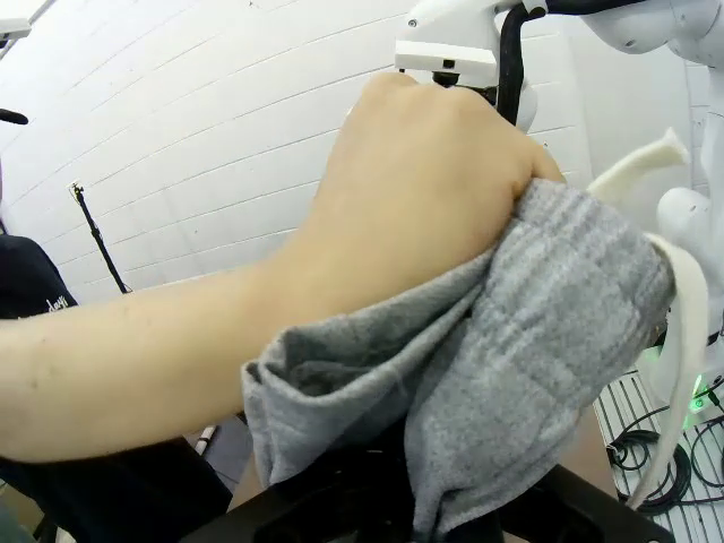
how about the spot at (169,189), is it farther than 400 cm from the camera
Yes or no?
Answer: No.
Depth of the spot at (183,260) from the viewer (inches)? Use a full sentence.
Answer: The camera is separated from the spot at (183,260) by 82.9 in.
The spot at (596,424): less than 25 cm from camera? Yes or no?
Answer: No.
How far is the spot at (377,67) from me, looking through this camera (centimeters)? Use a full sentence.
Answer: From the viewpoint of this photo, the spot at (377,67) is 153.1 cm away.
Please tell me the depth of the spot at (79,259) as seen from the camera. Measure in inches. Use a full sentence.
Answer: In this image, the depth of the spot at (79,259) is roughly 88.0 in.
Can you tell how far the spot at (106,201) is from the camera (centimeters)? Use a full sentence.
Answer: The depth of the spot at (106,201) is 200.0 cm.
